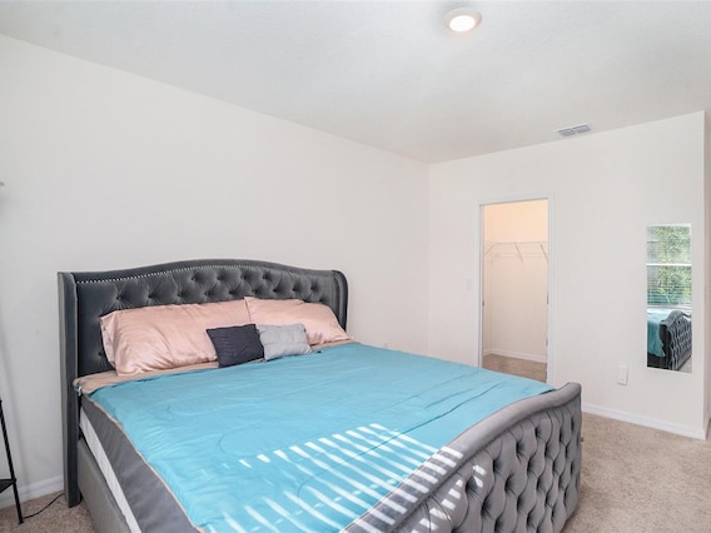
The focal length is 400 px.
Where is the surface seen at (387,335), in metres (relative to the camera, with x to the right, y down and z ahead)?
(0.35, 0.75, 4.25)

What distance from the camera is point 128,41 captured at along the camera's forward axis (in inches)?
87.6

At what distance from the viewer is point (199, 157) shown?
2.90 meters

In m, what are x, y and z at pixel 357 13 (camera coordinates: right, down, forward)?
(0.01, -1.19, 1.87)

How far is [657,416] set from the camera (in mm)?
3128

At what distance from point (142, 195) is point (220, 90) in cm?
90

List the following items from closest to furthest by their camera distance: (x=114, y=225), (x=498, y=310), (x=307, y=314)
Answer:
(x=114, y=225), (x=307, y=314), (x=498, y=310)

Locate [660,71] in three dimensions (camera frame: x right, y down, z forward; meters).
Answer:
(1.85, -1.18, 2.33)

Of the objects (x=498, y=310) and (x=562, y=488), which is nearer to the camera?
(x=562, y=488)

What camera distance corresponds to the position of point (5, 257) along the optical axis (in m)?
2.21

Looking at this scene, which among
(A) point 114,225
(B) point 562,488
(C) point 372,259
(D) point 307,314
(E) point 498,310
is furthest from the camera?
(E) point 498,310

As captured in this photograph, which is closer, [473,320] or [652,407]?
[652,407]

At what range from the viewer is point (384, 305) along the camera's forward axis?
13.9ft

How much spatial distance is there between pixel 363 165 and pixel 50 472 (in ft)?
10.9

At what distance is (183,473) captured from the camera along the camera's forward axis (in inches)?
46.4

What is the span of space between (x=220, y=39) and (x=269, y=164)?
1202mm

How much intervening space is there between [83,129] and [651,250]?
4177 mm

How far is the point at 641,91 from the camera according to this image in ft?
8.54

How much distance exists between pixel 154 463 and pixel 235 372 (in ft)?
3.27

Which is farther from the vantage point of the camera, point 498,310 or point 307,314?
point 498,310

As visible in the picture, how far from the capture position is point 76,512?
7.00ft

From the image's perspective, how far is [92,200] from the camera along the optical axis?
247 cm

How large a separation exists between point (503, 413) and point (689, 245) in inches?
103
